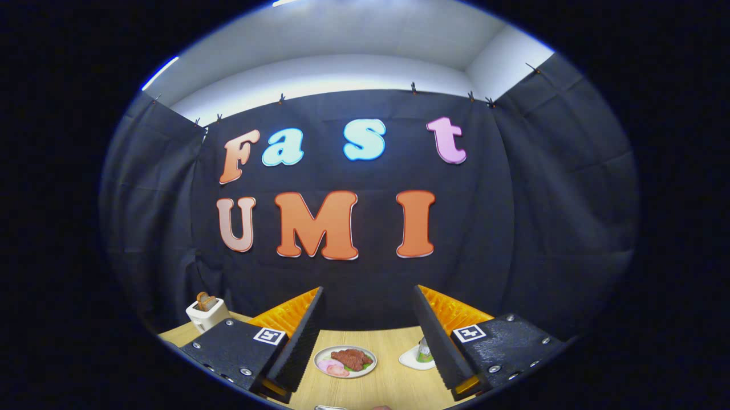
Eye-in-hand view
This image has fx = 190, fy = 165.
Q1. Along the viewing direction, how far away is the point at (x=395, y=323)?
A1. 28.2 inches

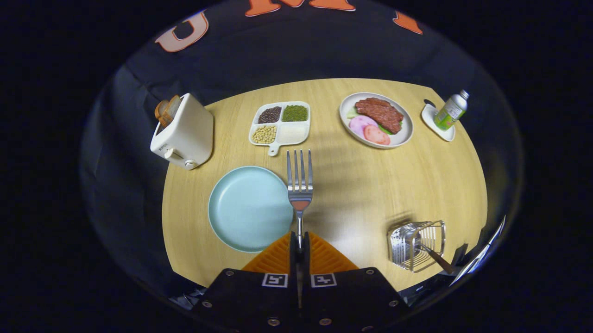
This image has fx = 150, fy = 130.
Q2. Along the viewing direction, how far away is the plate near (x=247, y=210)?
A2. 12.0 inches

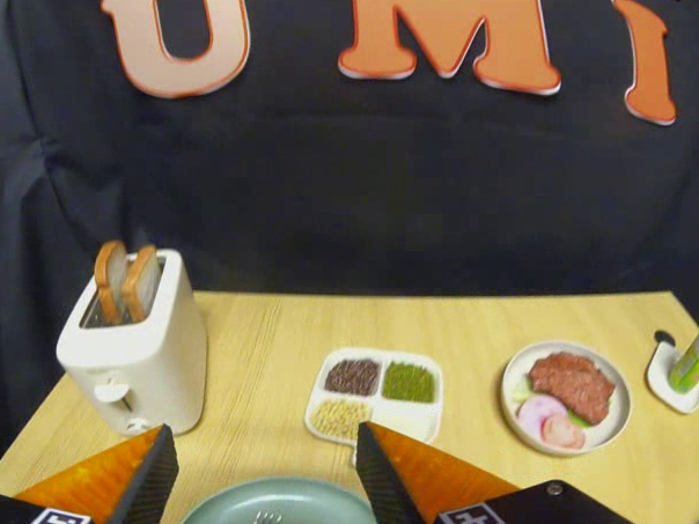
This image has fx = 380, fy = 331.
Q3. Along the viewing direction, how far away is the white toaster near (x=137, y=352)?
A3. 11.5 inches

